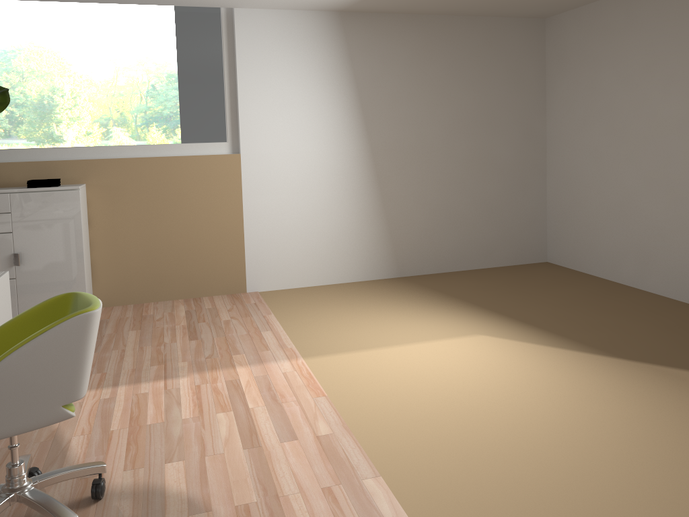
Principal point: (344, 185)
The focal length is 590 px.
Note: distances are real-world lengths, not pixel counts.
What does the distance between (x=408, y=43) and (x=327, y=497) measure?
449cm

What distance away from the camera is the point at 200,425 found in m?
2.94

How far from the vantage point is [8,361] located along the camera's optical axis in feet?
6.54

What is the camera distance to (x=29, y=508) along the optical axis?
2.30m

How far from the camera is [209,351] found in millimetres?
3993

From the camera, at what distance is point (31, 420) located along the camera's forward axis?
6.70ft

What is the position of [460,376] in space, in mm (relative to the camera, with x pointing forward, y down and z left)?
(3444, 1113, -675)

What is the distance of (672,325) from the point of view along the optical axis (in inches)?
167

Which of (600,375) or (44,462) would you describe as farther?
(600,375)

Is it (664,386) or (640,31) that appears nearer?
(664,386)

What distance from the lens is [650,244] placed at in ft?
16.8

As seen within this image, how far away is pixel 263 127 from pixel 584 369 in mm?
3378

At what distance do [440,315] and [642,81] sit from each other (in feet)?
8.77

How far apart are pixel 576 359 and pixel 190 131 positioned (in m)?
3.70

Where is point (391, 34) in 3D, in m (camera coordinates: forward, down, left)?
(5.84, -1.48, -0.47)

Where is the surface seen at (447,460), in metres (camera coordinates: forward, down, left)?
(2.55, 1.18, -0.44)

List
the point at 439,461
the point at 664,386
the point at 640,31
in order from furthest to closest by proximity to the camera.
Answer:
the point at 640,31
the point at 664,386
the point at 439,461

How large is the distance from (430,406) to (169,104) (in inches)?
142

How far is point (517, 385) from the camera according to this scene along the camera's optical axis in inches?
130

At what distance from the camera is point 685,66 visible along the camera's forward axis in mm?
4683

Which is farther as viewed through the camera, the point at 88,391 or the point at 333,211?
the point at 333,211

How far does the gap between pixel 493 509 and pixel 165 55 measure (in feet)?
14.7

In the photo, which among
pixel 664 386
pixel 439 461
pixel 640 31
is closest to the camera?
pixel 439 461
